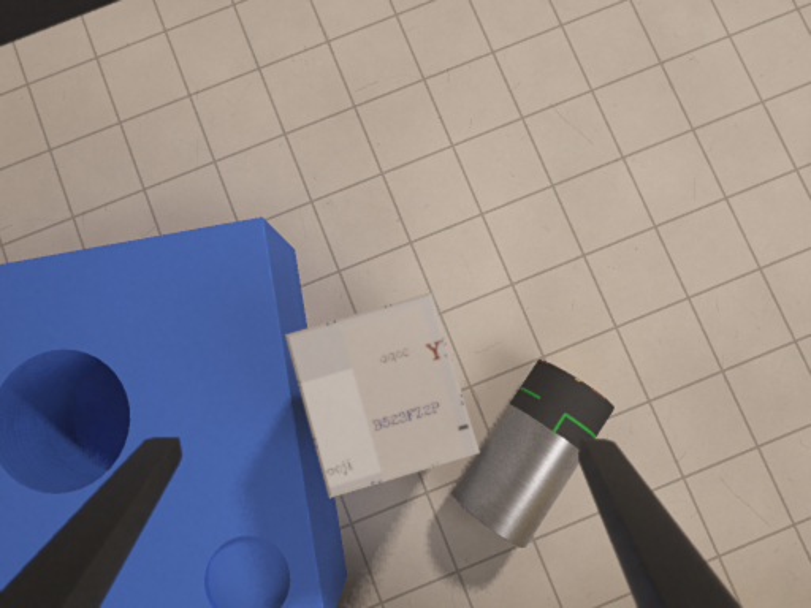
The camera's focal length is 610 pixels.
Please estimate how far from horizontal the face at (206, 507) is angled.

About 0 deg.

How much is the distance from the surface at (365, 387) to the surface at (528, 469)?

About 9 cm.

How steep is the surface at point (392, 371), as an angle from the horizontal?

About 0 deg.

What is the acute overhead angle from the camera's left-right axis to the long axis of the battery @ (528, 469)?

About 56 deg.

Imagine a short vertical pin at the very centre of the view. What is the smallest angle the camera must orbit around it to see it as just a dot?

About 7 deg.

